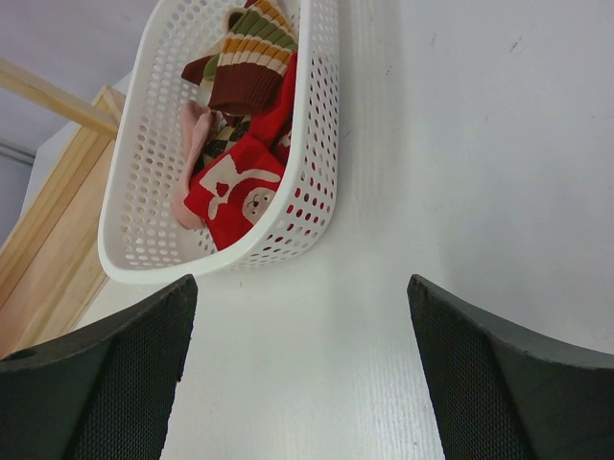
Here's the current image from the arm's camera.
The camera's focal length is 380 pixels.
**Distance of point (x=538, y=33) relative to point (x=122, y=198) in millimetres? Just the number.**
374

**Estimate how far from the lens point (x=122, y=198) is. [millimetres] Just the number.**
369

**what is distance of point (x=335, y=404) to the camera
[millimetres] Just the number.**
260

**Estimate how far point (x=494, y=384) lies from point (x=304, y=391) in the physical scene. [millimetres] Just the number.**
218

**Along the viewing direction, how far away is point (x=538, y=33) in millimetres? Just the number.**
251

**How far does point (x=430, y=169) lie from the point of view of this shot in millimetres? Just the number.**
269

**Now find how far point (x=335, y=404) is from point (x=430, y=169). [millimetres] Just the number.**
180

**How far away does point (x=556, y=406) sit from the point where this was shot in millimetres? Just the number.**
61

